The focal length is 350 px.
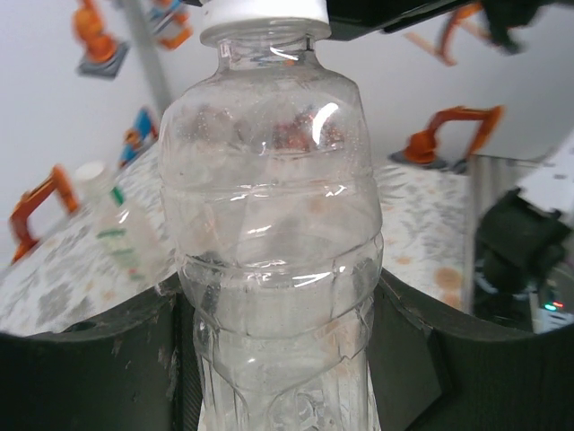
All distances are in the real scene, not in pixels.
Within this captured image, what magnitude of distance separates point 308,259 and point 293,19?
0.052m

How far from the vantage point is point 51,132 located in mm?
658

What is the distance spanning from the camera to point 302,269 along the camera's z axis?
0.077m

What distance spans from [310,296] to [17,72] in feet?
2.382

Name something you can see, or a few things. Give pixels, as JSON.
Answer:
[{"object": "clear bottle", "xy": [274, 269]}]

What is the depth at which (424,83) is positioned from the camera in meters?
0.650

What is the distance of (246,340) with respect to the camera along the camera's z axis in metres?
0.082

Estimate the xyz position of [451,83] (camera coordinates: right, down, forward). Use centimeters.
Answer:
(30.4, -23.9, 63.1)

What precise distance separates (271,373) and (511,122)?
0.727 m

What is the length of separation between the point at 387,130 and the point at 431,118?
92 millimetres

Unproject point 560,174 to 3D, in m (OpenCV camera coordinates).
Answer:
(0.296, -0.044, 0.372)

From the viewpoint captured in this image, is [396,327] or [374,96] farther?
[374,96]

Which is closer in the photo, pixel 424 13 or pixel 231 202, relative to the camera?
pixel 231 202

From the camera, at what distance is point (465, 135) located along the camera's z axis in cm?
68.6

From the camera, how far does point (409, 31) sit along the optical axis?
0.599 m

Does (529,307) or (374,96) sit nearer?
(529,307)

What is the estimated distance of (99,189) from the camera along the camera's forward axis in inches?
16.89

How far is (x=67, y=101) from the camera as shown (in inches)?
26.51
